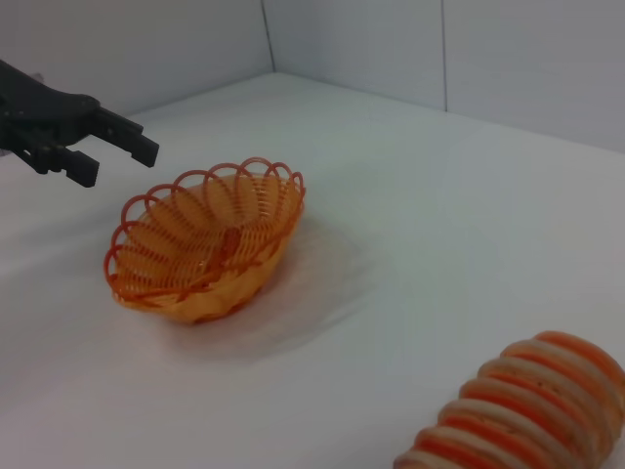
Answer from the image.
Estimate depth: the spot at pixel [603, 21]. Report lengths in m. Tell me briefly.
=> From where the picture was taken, the spot at pixel [603, 21] is about 0.477 m away.
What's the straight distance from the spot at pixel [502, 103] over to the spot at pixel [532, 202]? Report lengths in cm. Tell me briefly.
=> Between the spot at pixel [502, 103] and the spot at pixel [532, 202], the distance is 17.4 cm.
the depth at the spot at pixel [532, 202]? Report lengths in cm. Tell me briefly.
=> In this image, the depth of the spot at pixel [532, 202] is roughly 46.2 cm.
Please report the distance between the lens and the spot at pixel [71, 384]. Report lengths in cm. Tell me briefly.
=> The camera sees the spot at pixel [71, 384] at a depth of 35.9 cm.
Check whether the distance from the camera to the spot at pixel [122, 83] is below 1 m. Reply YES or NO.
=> YES.
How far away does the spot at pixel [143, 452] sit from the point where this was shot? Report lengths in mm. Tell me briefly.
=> The spot at pixel [143, 452] sits 303 mm from the camera.
